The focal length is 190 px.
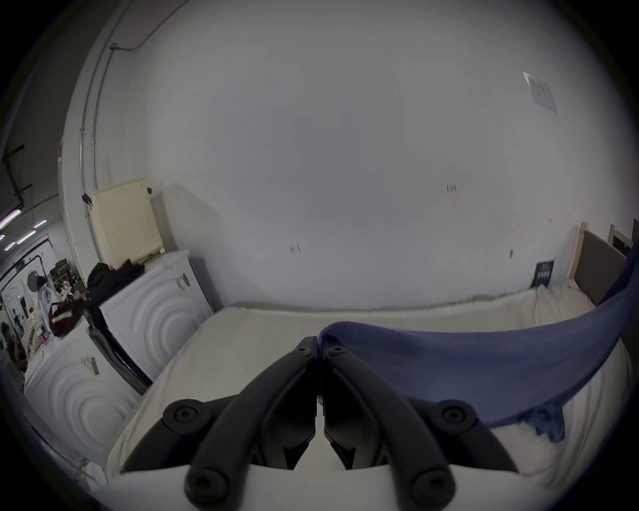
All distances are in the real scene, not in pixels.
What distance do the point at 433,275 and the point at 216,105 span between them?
1242 mm

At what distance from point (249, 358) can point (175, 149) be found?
1155 millimetres

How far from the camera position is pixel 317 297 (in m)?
0.88

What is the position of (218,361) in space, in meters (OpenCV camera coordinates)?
(-0.363, 0.379, 0.551)

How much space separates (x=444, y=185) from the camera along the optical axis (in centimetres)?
54.3

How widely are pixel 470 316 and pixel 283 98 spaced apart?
1.09 meters

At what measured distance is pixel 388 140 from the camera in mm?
539

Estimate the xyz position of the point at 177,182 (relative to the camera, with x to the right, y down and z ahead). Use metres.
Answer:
(-0.839, -0.436, 0.855)

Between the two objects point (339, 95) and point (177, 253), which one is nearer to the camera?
point (339, 95)

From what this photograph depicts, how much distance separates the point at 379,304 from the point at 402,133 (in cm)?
70.0

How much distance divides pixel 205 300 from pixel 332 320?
0.76 meters

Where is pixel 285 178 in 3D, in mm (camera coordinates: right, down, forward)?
(-133, -306, 691)

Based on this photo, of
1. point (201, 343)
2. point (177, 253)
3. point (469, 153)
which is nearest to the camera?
point (469, 153)

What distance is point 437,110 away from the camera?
0.44 m

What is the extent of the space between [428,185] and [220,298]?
130.2 centimetres

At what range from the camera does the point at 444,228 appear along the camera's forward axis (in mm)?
599

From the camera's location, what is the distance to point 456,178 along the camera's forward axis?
518 mm

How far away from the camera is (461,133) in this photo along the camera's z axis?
445 millimetres

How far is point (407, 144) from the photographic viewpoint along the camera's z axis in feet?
1.73

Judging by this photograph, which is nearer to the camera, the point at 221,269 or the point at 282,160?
the point at 282,160

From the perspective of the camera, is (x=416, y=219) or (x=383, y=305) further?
(x=383, y=305)

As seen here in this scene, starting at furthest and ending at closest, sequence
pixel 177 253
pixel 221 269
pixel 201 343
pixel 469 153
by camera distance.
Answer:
1. pixel 221 269
2. pixel 177 253
3. pixel 201 343
4. pixel 469 153

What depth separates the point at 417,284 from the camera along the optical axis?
2.341 ft
